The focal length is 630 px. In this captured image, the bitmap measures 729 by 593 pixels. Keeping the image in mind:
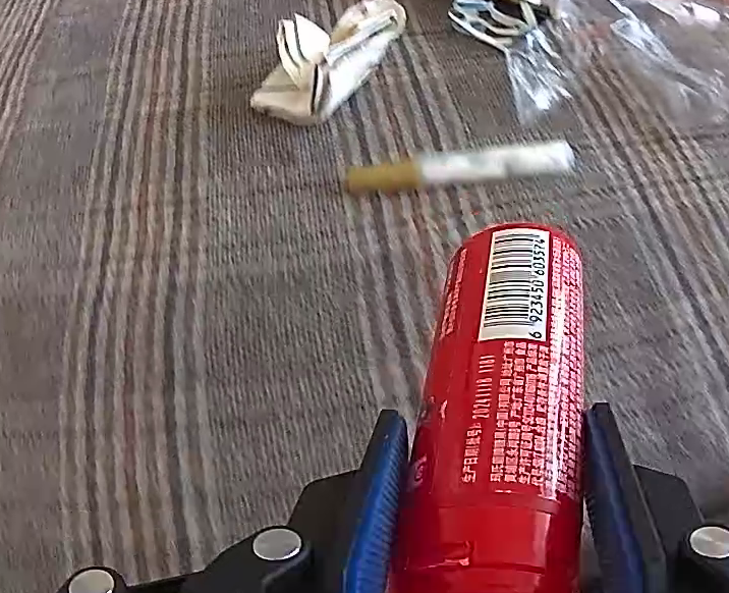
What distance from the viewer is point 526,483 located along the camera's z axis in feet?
0.32

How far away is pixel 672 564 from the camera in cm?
6.9

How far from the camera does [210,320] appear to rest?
0.787 ft

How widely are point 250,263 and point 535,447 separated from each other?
0.17 metres

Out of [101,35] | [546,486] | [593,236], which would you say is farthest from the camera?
[101,35]

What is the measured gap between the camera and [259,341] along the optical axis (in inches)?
9.22

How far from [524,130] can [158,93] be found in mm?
194

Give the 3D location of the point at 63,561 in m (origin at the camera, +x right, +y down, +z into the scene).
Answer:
(-0.111, 0.092, 0.191)

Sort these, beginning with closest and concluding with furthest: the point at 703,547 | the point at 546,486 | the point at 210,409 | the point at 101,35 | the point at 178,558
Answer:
the point at 703,547 → the point at 546,486 → the point at 178,558 → the point at 210,409 → the point at 101,35

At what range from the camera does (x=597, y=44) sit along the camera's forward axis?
0.32m

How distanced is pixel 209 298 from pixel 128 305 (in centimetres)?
3.5

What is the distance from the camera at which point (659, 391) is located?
0.703ft

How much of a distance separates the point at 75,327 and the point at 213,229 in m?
0.07

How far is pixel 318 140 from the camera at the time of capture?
0.948 feet

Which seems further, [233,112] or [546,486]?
[233,112]

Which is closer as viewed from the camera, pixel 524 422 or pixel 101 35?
pixel 524 422

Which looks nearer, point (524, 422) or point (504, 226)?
point (524, 422)

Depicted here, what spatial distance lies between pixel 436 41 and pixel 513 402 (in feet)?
0.90

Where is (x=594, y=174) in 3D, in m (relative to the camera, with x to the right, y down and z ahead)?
(0.105, -0.057, 0.272)

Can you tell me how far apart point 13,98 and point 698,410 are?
39.1 centimetres

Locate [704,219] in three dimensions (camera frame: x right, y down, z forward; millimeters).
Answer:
(155, -35, 256)

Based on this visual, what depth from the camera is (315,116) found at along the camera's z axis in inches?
11.36

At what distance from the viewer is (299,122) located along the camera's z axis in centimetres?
29.3
